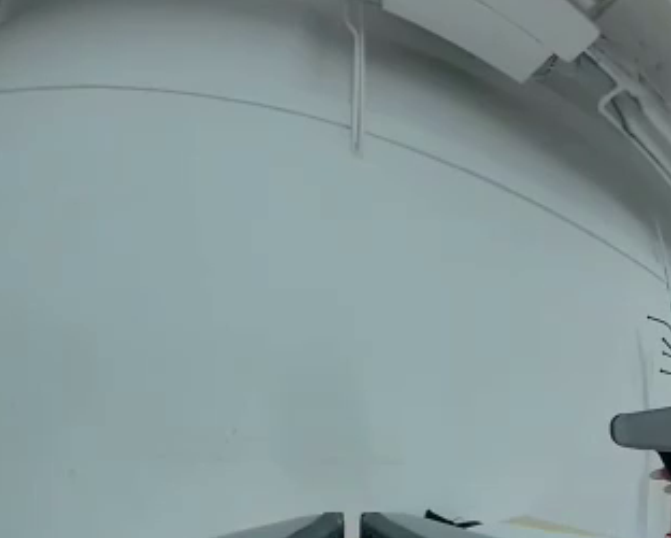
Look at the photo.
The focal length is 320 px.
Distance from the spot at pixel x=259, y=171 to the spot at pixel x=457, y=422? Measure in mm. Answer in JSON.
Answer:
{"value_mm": 1001}
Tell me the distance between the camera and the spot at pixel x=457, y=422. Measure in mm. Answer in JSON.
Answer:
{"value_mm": 887}
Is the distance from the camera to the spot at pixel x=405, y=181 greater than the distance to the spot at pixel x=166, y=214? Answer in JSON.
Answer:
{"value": true}
